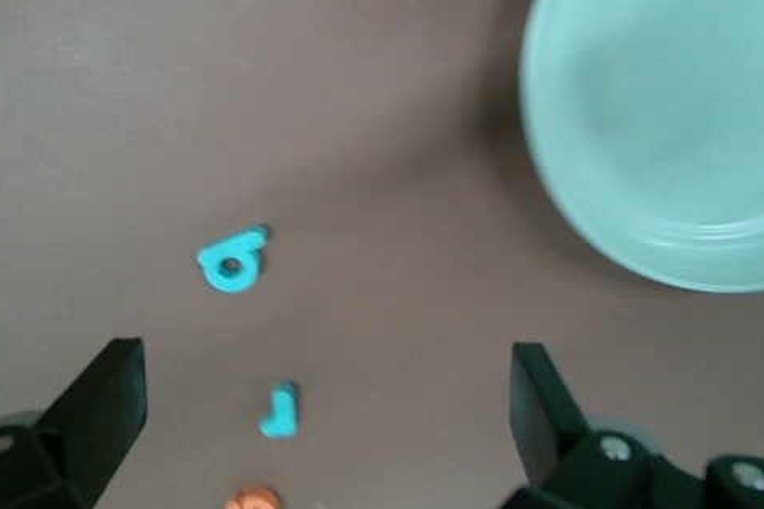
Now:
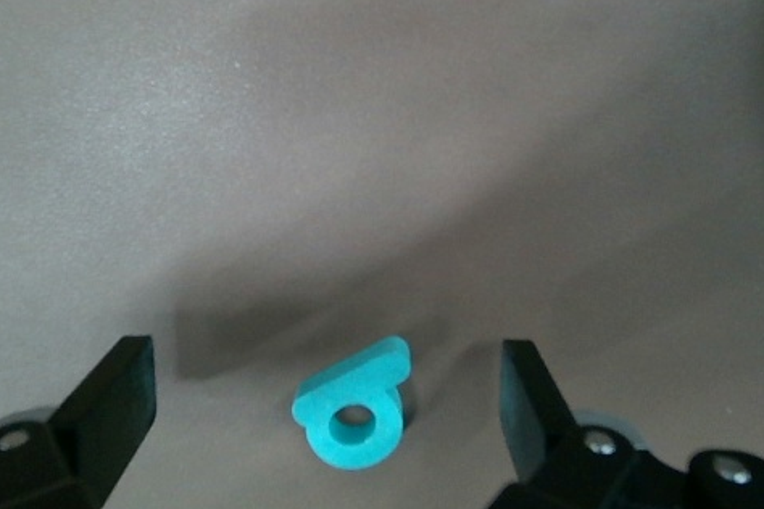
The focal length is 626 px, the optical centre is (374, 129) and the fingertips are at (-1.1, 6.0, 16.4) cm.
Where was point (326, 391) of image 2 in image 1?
[216, 250]
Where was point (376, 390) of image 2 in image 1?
[243, 251]
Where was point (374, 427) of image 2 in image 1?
[242, 270]
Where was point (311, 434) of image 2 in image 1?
[207, 271]
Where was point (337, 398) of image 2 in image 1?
[222, 254]
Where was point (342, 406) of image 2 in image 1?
[225, 258]
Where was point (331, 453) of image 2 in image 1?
[217, 282]
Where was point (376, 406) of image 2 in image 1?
[243, 259]
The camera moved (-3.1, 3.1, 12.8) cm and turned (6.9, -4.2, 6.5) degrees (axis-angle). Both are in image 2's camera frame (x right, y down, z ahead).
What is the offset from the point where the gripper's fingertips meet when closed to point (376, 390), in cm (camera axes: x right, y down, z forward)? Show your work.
Same point in image 1: (243, 251)
Lens distortion: small
Corrected for the turn = (243, 251) rotated by (-6.9, 4.2, -6.5) degrees = (306, 341)
Disparity in x = 306 − 376 = -70 px
Pixels from centre = 306 − 374 = -68 px
Depth = (focal length × move right − pixels from centre × move ahead) / disparity = (626 × (-3.1) − (-68) × 12.8) / (-70) = (-1940.6 − (-870.4)) / (-70) = -1070.2 / (-70) = 15.3 cm
Right of the camera = (x − centre x) × depth / focal length = (376 − 374) × 15.3 / 626 = 0.0 cm
Down from the camera = (y − centre y) × depth / focal length = (390 − 129) × 15.3 / 626 = 6.4 cm
Offset = (right, down, depth) − fingertips = (0.0, 6.4, 15.3) − (-1.1, 6.0, 16.4) = (1.1, 0.4, -1.1) cm
If I closed now, would that point be between the fingertips? yes
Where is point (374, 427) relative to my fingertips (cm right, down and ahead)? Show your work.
Same point in image 1: (242, 270)
Lens distortion: small
Corrected for the turn = (242, 270) rotated by (-6.9, 4.2, -6.5) degrees = (307, 361)
Disparity in x = 307 − 374 = -67 px
Pixels from centre = 307 − 374 = -67 px
Depth = (focal length × move right − pixels from centre × move ahead) / disparity = (626 × (-3.1) − (-67) × 12.8) / (-67) = (-1940.6 − (-857.6)) / (-67) = -1083 / (-67) = 16.2 cm
Right of the camera = (x − centre x) × depth / focal length = (374 − 374) × 16.2 / 626 = 0.0 cm
Down from the camera = (y − centre y) × depth / focal length = (427 − 129) × 16.2 / 626 = 7.7 cm
Offset = (right, down, depth) − fingertips = (0.0, 7.7, 16.2) − (-1.1, 6.0, 16.4) = (1.1, 1.7, -0.2) cm
If I closed now, would that point be between the fingertips? maybe
